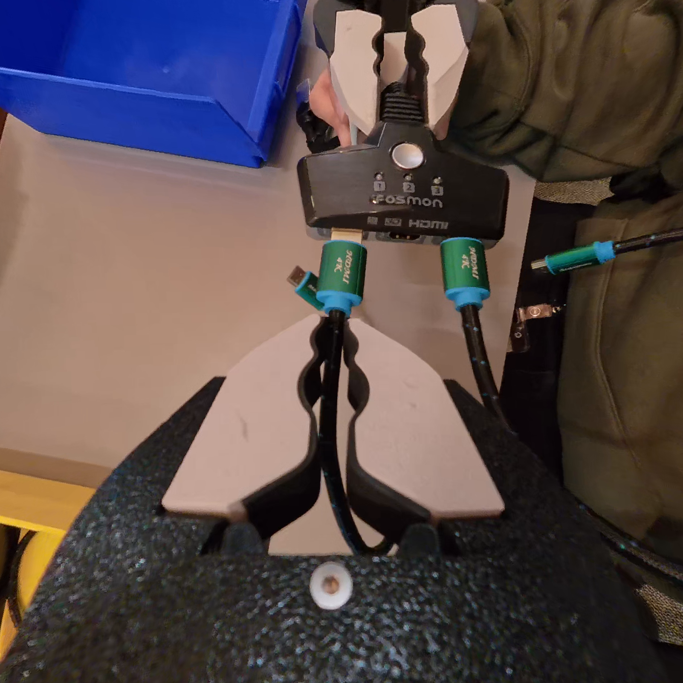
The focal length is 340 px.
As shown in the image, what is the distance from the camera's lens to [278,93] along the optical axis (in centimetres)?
32.5

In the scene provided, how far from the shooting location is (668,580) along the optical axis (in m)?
0.191

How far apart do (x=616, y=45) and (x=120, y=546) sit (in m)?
0.399

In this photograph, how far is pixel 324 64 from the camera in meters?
0.365

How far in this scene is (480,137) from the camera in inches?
12.34

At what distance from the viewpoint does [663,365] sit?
0.228m

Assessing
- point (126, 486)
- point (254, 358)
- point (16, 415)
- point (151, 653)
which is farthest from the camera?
point (16, 415)

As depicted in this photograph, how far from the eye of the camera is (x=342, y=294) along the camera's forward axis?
5.59 inches

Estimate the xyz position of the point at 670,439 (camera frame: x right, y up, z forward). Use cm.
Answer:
(21.2, -6.4, 22.7)

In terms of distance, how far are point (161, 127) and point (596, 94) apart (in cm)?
35.9

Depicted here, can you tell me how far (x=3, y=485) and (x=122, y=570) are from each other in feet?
1.249

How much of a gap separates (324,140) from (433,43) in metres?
0.161

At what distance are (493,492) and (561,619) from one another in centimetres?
2.2

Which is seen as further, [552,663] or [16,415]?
[16,415]

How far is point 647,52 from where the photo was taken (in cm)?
25.9

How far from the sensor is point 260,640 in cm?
4.3

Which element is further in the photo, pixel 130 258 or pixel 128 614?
pixel 130 258

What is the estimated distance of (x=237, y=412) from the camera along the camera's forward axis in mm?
82

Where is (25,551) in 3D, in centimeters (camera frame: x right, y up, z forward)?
(-31.4, -20.9, 32.7)

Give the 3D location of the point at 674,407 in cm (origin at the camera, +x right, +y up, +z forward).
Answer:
(21.2, -4.2, 22.4)

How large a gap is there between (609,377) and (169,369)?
0.380m

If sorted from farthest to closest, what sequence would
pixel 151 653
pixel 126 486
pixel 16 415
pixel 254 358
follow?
pixel 16 415 > pixel 254 358 > pixel 126 486 > pixel 151 653
